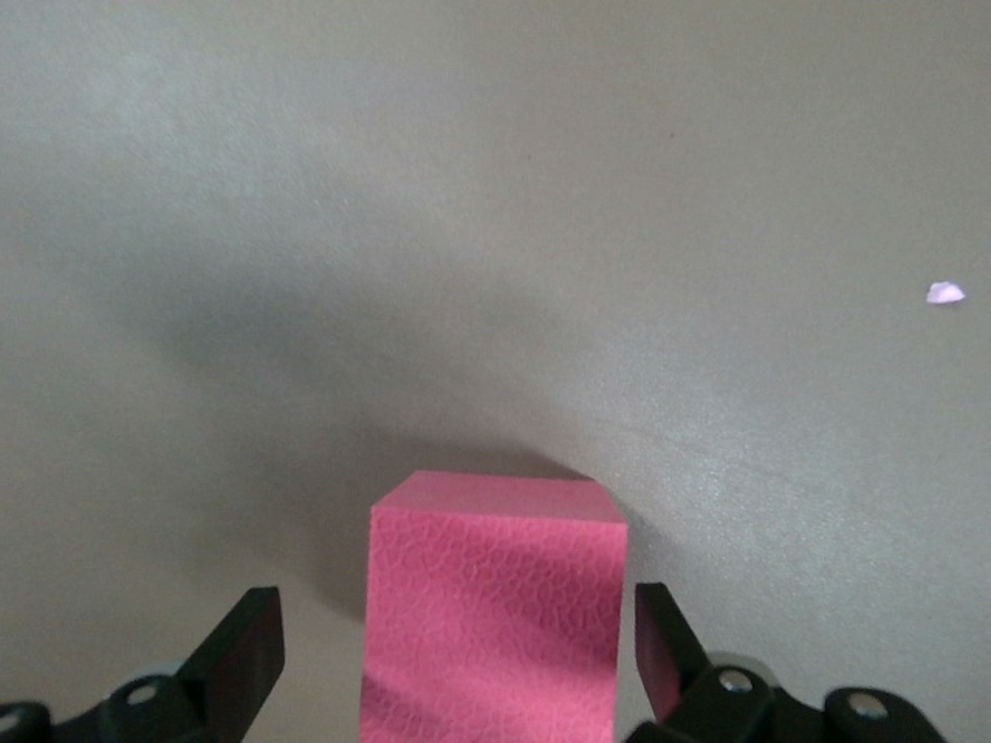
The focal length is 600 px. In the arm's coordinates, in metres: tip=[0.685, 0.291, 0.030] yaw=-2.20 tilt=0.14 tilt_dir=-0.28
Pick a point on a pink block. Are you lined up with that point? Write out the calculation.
Pink block: at (497, 571)
Where the gripper would land: (459, 592)
Gap right in the image ≈ 0.012 m
Gap up in the image ≈ 0.015 m
Image right, in the arm's axes = (cos(yaw), sin(yaw)) = (cos(-2.20), sin(-2.20)) = (-0.589, -0.808)
Image up, in the arm's axes = (-sin(yaw), cos(yaw)) = (0.808, -0.589)
Move = gap right · image right + gap up · image up = 0.012 · (-0.589, -0.808) + 0.015 · (0.808, -0.589) = (0.005, -0.019) m
Target = tip + move = (0.685, 0.291) + (0.005, -0.019) = (0.690, 0.272) m
Length of the move = √(0.005² + (-0.019)²) = 0.01965 m
Lined up (within 0.02 m)? 0.01965 < 0.02, so yes
